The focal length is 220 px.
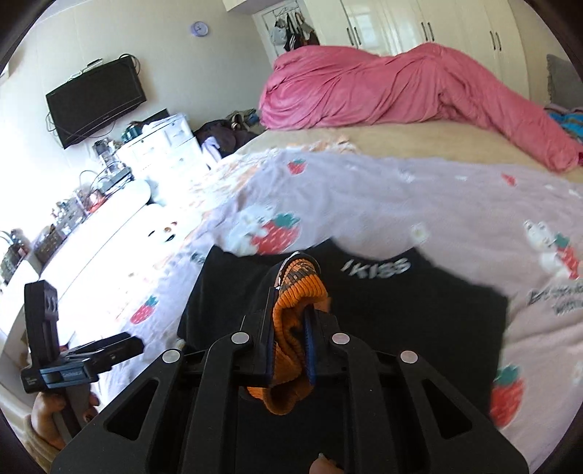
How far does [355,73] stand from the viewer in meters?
0.782

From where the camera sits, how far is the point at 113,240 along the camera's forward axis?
0.965 metres

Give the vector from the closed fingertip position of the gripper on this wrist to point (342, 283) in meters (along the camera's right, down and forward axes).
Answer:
(0.070, 0.023, 0.166)

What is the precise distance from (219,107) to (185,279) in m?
2.219

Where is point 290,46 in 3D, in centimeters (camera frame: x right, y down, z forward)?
(1.3, -263.4, 221.1)

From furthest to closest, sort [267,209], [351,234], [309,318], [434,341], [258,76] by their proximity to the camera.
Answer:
[258,76]
[267,209]
[351,234]
[434,341]
[309,318]

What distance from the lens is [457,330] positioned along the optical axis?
0.596ft

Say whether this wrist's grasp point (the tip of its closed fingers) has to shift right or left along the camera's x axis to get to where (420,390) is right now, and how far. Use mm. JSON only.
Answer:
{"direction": "right", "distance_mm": 37}

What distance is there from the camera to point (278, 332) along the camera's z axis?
8.9cm

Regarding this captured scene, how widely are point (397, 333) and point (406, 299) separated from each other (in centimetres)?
4.8

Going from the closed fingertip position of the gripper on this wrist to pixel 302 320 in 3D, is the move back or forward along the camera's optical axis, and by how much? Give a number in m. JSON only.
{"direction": "back", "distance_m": 0.035}

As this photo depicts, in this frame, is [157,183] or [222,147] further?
[222,147]

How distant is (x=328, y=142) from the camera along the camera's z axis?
0.737m

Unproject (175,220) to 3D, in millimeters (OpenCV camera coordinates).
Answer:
(-357, -59, 631)

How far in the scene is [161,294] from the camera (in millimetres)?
378

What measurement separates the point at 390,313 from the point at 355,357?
20.2cm

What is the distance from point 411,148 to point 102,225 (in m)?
1.522

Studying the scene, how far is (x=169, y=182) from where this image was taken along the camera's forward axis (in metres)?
1.366

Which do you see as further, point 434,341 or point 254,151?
point 254,151

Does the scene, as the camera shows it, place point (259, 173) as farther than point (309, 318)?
Yes

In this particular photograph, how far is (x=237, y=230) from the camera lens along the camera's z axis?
1.496 ft

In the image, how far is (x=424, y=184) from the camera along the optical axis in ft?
1.355

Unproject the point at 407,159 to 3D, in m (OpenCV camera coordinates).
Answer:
(0.320, -0.215, 0.521)

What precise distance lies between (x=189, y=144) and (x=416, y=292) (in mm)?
1732

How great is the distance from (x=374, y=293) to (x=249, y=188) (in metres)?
0.437

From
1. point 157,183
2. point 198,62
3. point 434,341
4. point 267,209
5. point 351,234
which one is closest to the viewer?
point 434,341

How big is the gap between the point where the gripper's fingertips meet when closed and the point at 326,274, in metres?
0.189
